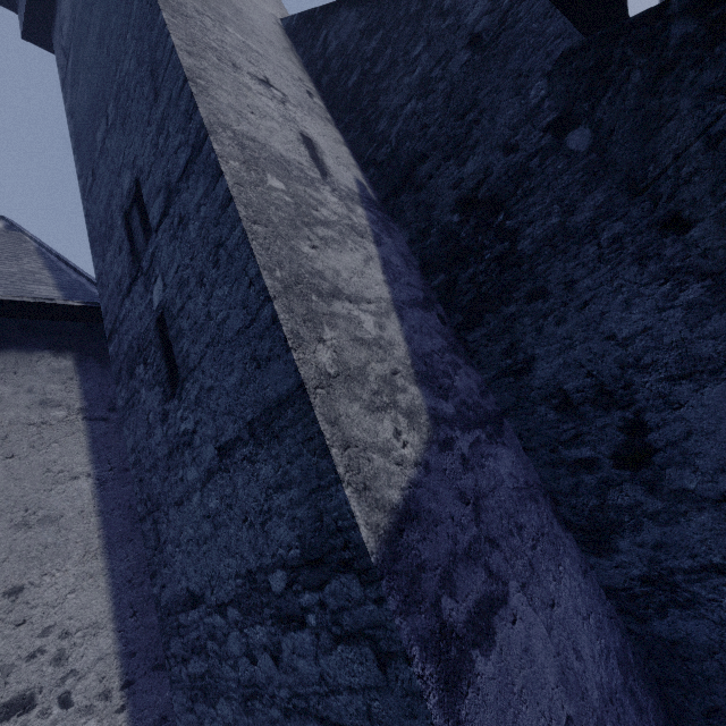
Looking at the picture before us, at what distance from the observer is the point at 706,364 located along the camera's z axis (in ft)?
9.07

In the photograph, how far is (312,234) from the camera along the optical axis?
10.4ft

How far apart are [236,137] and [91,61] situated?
423 cm

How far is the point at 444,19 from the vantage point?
13.7 feet

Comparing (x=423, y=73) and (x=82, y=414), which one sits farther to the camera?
(x=82, y=414)

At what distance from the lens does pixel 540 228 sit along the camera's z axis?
3.53 meters

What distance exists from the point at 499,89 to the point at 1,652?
24.7 feet

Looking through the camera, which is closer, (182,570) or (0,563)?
(182,570)

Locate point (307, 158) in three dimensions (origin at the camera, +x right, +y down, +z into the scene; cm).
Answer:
(-60, -224, 397)

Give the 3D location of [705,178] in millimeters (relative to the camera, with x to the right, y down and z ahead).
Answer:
(2424, -1306, 2572)

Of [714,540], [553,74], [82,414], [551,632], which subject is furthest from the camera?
[82,414]

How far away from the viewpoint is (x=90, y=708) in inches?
147

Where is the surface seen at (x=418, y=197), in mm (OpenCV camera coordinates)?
(677, -2030, 4465)

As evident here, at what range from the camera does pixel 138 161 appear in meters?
3.98

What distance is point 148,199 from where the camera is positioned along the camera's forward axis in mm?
3816

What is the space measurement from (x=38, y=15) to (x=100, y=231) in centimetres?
581

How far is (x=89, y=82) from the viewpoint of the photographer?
5.34m

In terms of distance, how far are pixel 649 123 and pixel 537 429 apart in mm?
2651

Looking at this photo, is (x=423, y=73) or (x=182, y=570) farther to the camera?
(x=423, y=73)

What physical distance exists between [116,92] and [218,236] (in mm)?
3461

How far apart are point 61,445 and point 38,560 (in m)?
1.34

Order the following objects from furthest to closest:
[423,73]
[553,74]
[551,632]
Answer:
[423,73], [553,74], [551,632]

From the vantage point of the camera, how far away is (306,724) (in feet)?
7.18
